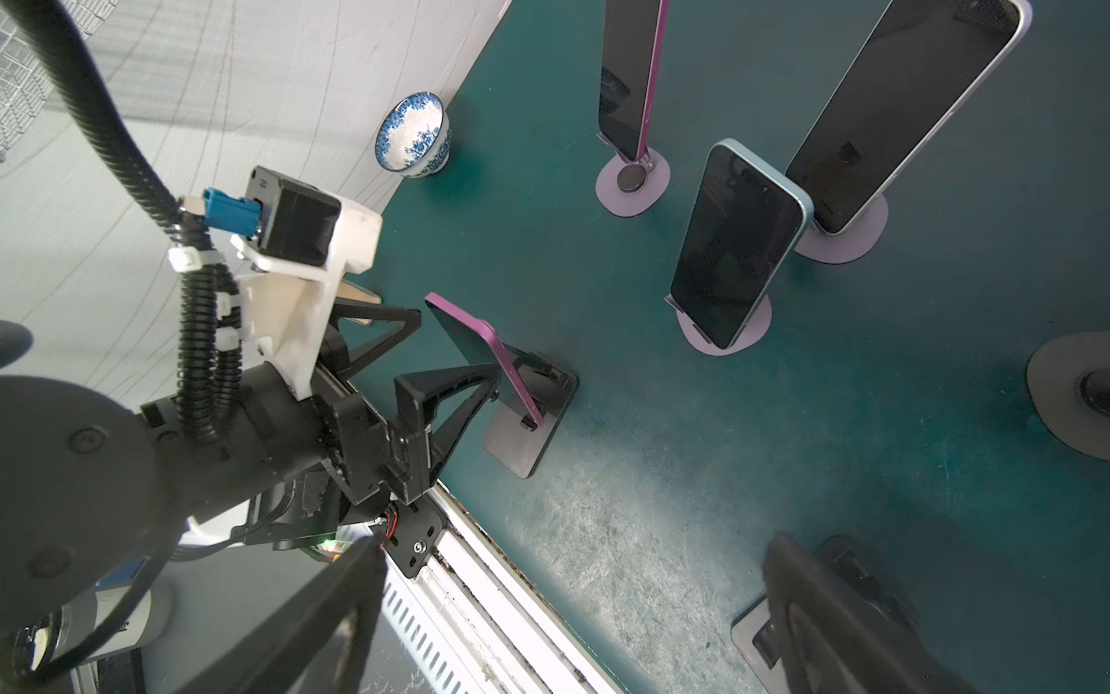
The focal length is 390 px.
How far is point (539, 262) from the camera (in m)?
0.479
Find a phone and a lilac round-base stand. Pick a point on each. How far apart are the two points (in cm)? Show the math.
Phone: pixel (934, 47), depth ≈ 22.3 cm
Lilac round-base stand: pixel (830, 249), depth ≈ 35.9 cm
Offset in the image plane ≈ 8.6 cm
Depth offset = 35.9 − 22.3 = 13.6 cm
Straight-line distance = √(offset in the image plane² + depth offset²) = √(8.6² + 13.6²) = 16.1 cm
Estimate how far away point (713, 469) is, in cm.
34.8
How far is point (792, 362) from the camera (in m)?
0.348
